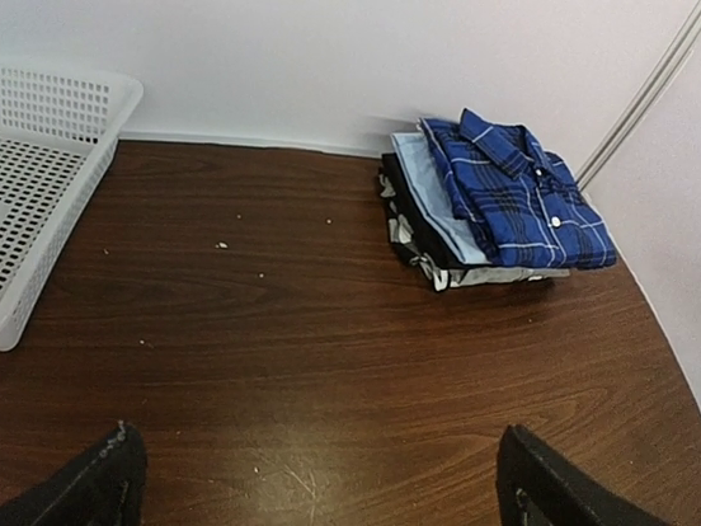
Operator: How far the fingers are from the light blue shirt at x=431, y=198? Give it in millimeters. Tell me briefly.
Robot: Measured from the fingertips, the light blue shirt at x=431, y=198 is 435 mm away.
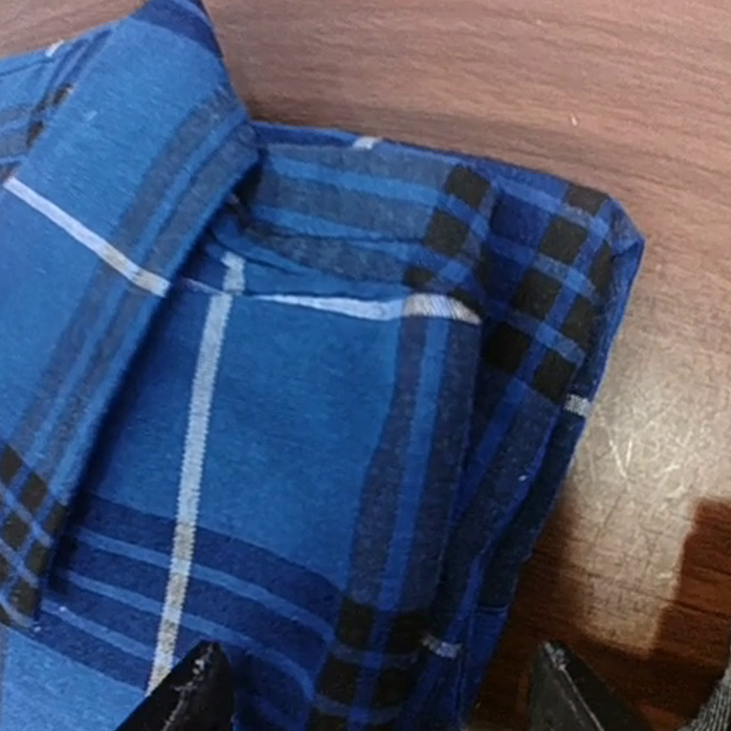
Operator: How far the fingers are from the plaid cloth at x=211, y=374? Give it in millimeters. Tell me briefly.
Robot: Measured from the fingertips, the plaid cloth at x=211, y=374 is 59 mm away.
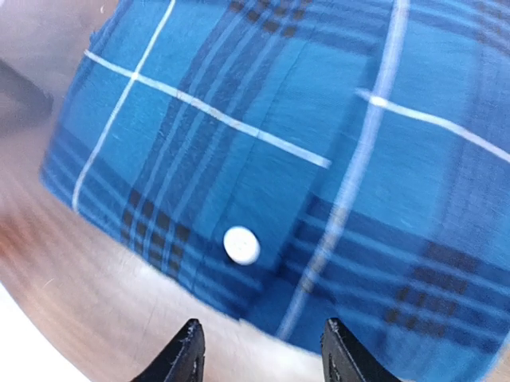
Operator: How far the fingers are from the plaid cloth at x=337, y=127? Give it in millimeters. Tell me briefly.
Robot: Measured from the fingertips, the plaid cloth at x=337, y=127 is 83 mm away.
